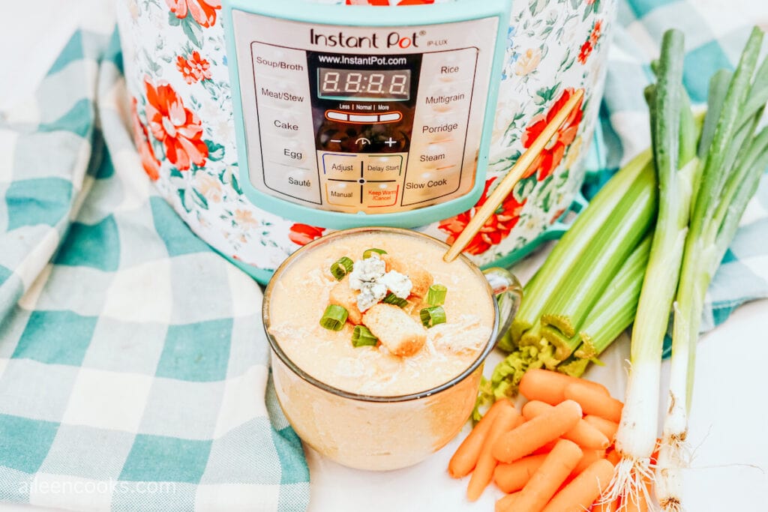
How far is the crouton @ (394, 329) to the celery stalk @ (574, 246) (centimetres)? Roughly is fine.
Around 17 cm.
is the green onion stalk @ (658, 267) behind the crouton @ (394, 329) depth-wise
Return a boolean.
true
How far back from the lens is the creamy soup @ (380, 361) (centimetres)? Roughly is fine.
Close to 50 cm.
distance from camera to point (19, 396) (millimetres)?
The depth is 553 mm.
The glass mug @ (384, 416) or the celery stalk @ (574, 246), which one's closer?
The glass mug, by the look of it.
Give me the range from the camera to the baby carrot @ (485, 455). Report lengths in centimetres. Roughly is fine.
That's 55 cm.
